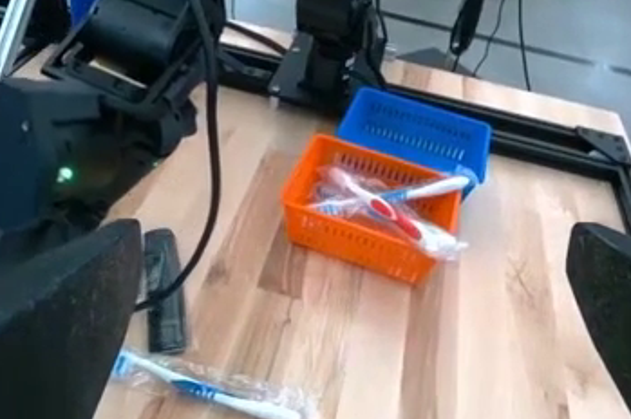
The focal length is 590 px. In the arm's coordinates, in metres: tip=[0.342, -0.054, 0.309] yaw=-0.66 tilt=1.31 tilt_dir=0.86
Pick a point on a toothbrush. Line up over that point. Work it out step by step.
Toothbrush: at (272, 412)
Where the gripper would land: below the picture
Gap right in the picture: about 0.022 m
Gap up in the picture: about 0.149 m
Picture right, in the arm's axes = (cos(yaw), sin(yaw)) = (cos(-0.66), sin(-0.66)) = (0.790, -0.613)
Picture up, in the arm's axes = (-sin(yaw), cos(yaw)) = (0.613, 0.790)
Move = gap right * picture right + gap up * picture up = 0.022 * (0.790, -0.613) + 0.149 * (0.613, 0.790) = (0.109, 0.104) m
Goal = tip + move = (0.342, -0.054) + (0.109, 0.104) = (0.451, 0.050) m
Distance to move = sqrt(0.109^2 + 0.104^2) = 0.151 m
Lined up before moving (within 0.02 m)? 0.151 >= 0.02, so no
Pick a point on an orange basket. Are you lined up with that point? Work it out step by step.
Orange basket: at (371, 248)
Where the gripper would land: below the picture
Gap right in the picture: about 0.099 m
Gap up in the picture: about 0.285 m
Picture right, in the arm's axes = (cos(yaw), sin(yaw)) = (cos(-0.66), sin(-0.66)) = (0.790, -0.613)
Picture up, in the arm's axes = (-sin(yaw), cos(yaw)) = (0.613, 0.790)
Move = gap right * picture right + gap up * picture up = 0.099 * (0.790, -0.613) + 0.285 * (0.613, 0.790) = (0.253, 0.164) m
Goal = tip + move = (0.342, -0.054) + (0.253, 0.164) = (0.595, 0.110) m
Distance to move = sqrt(0.253^2 + 0.164^2) = 0.302 m
Lined up (within 0.02 m)? 0.302 >= 0.02, so no
